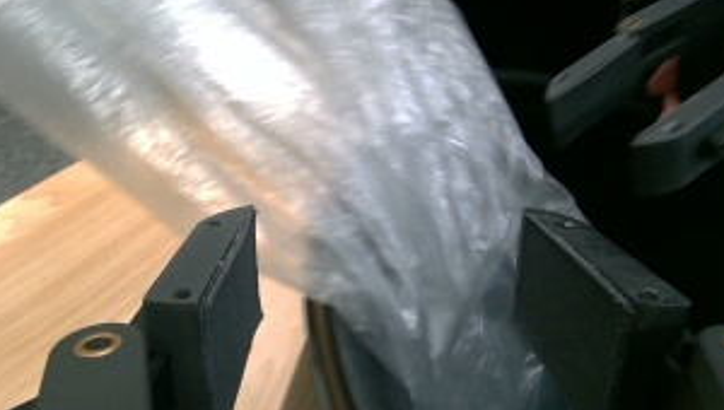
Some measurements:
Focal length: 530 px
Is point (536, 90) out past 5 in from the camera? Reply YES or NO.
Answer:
YES
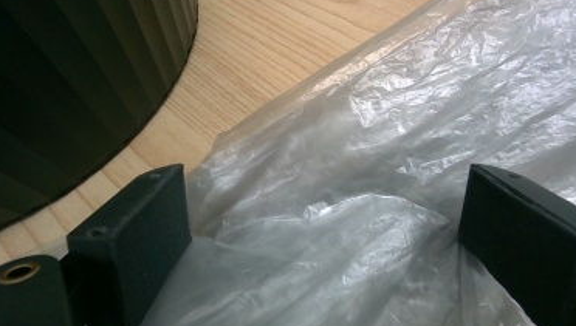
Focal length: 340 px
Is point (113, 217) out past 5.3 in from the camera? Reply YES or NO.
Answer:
NO
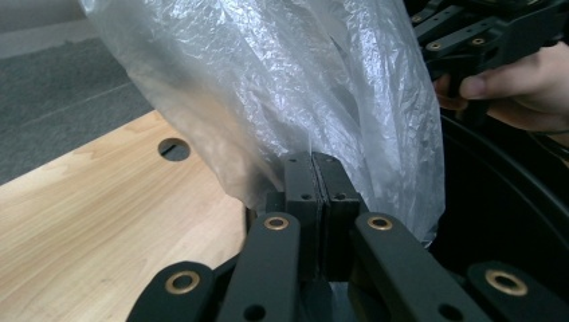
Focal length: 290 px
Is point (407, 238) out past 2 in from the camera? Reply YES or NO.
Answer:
YES
